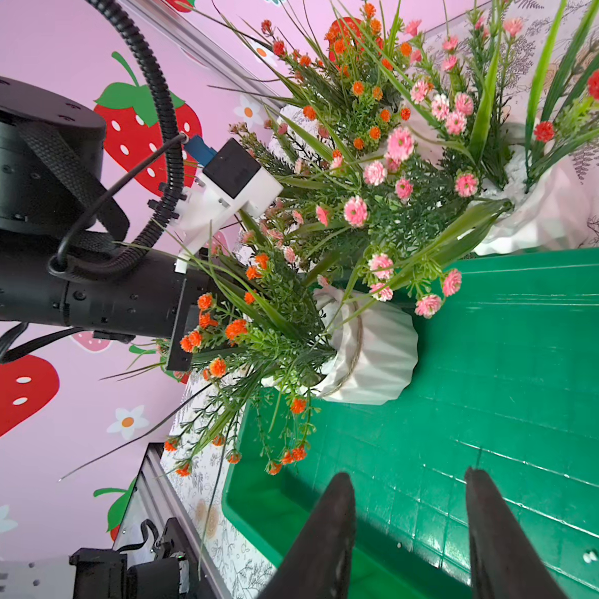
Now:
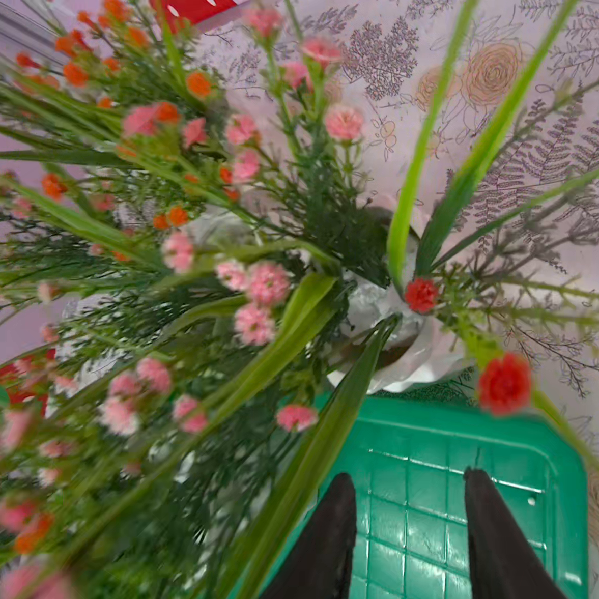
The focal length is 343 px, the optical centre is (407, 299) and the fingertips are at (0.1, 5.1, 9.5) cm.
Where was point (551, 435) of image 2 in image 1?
out of view
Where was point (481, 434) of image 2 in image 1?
[572, 264]
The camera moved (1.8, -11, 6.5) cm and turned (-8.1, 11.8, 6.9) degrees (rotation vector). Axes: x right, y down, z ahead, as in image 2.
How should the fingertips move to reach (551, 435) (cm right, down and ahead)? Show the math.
In image 1: out of view, so can't triangulate
Depth by eye ≈ 13.1 cm
Right of the camera ≈ 5.5 cm
Down from the camera ≈ 4.8 cm
From the fingertips = (right, down, depth) - fingertips = (5.5, 4.8, 13.1) - (0.1, 5.1, 9.5) = (5.4, -0.3, 3.6) cm
Is that point where the fingertips would close? no
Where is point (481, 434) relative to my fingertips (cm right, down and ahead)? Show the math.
In image 1: (572, 264)
Lens distortion: small
Without the rotation = (572, 264) rotated by (8.1, -11.8, -6.9) degrees = (487, 203)
Shift in y = 203 - 434 = -231 px
Pixels from centre = 203 - 299 = -96 px
Depth = (focal length · move down - pixels from centre · move ahead) / shift = (343 · (-11) - (-96) · 6.5) / (-231) = (-3773 - (-624)) / (-231) = -3149 / (-231) = 13.6 cm
Right of the camera ≈ 2.9 cm
Down from the camera ≈ 5.0 cm
From the fingertips = (right, down, depth) - fingertips = (2.9, 5.0, 13.6) - (0.1, 5.1, 9.5) = (2.8, -0.1, 4.1) cm
Is that point where the fingertips would close? no
